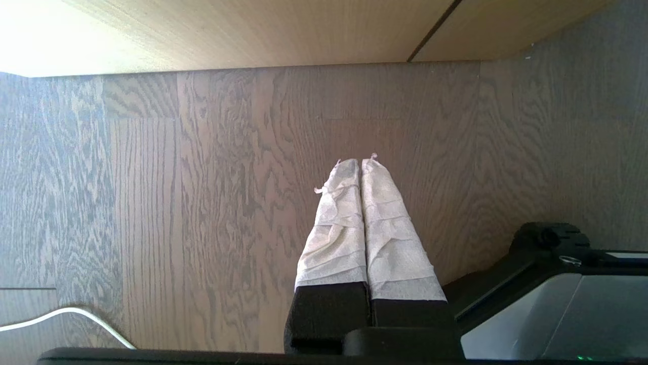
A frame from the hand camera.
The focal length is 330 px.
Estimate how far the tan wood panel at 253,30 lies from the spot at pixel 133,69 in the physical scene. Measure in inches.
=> 10.7
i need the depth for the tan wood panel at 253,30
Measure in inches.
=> 14.3
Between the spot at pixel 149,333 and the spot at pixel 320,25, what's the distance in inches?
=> 24.1
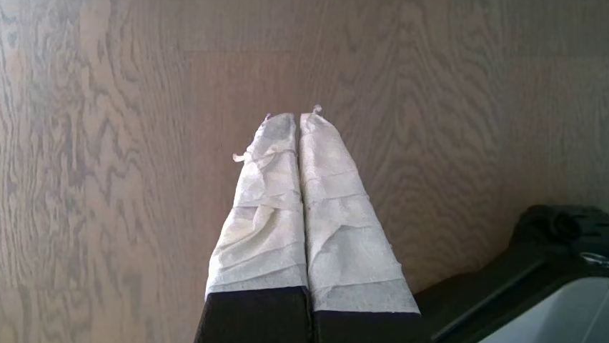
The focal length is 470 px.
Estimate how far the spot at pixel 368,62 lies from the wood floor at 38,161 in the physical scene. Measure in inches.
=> 16.5
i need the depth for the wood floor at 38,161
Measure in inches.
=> 21.2
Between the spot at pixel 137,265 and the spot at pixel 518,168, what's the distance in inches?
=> 19.0
